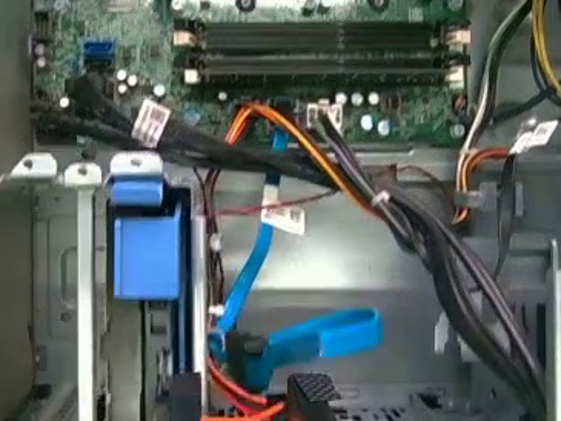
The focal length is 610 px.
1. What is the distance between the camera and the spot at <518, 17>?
roughly 13.5 inches
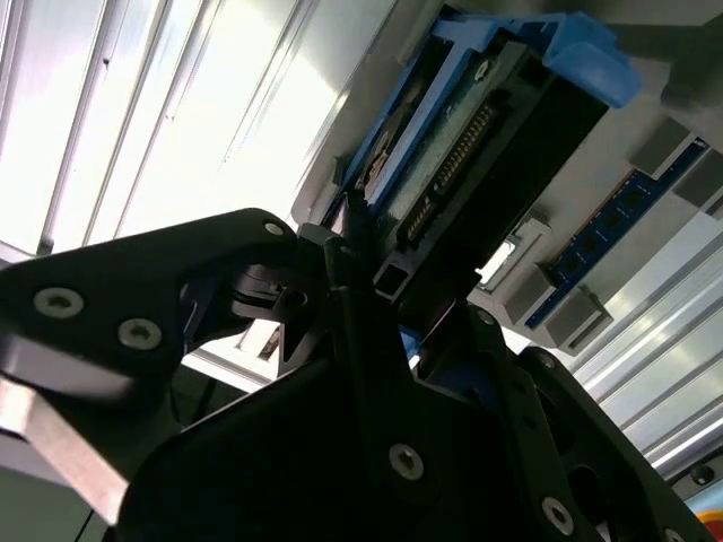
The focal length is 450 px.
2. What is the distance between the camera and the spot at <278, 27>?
roughly 8.8 inches
